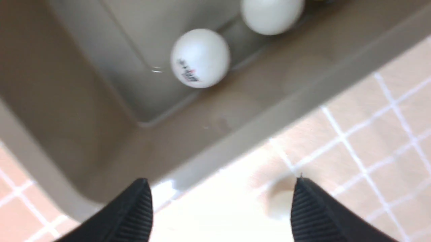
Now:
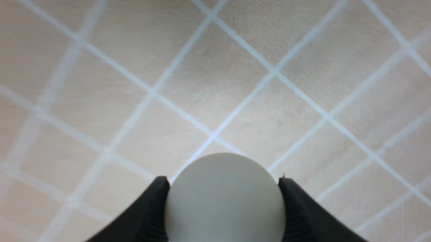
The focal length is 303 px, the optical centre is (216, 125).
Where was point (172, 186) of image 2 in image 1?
on the gripper
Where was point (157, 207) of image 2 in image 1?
on the gripper
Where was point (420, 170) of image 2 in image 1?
out of view
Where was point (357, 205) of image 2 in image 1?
out of view
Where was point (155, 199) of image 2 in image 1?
on the gripper
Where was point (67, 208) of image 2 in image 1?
out of view
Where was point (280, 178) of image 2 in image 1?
on the gripper
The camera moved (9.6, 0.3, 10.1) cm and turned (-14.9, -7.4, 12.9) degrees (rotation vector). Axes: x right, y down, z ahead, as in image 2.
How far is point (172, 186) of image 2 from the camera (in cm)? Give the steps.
In image 1: it moves with the camera, so can't triangulate
Depth by eye ≈ 10.1 cm
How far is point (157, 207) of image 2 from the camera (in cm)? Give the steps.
In image 1: it moves with the camera, so can't triangulate
Depth by eye ≈ 9.1 cm
